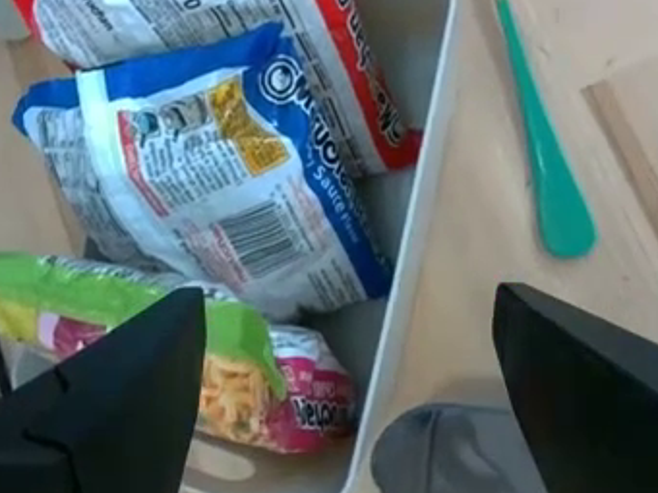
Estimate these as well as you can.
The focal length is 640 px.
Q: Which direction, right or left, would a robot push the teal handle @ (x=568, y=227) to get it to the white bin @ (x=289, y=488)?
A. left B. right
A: A
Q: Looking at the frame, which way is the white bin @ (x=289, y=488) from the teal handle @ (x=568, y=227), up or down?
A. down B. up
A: A
